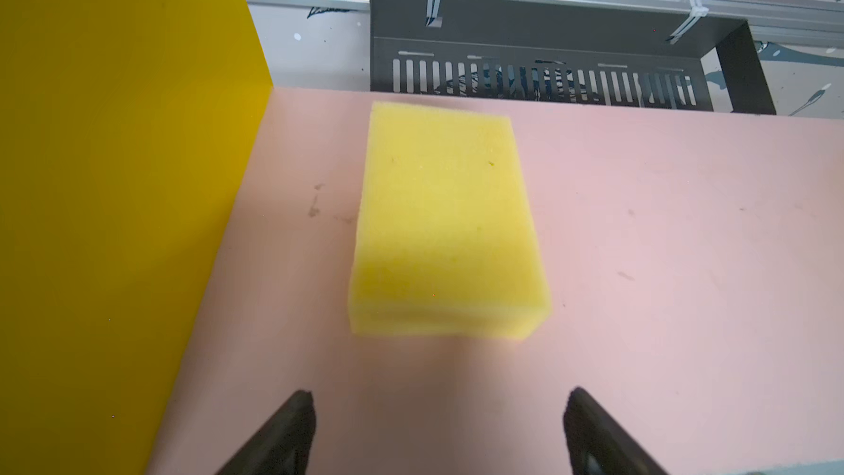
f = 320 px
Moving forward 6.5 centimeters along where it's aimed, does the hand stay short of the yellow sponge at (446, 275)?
nope

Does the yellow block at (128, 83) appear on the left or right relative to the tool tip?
Left, judging by the image.

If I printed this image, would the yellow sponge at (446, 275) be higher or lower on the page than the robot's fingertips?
The yellow sponge at (446, 275) is higher in the image.

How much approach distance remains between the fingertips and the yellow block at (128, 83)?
34 millimeters from the fingertips.

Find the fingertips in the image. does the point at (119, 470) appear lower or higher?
In the image, the point at (119, 470) appears lower than the fingertips.

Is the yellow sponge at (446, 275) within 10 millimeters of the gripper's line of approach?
nope

